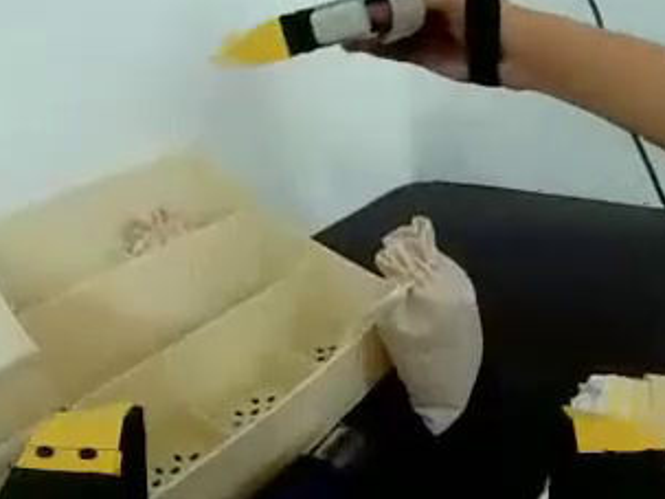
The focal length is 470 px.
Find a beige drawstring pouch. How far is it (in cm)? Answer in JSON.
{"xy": [431, 330], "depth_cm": 24.9}
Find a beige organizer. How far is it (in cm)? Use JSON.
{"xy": [231, 326], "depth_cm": 28.4}
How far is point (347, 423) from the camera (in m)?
0.270
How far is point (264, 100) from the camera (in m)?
0.477
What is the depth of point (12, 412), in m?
0.116
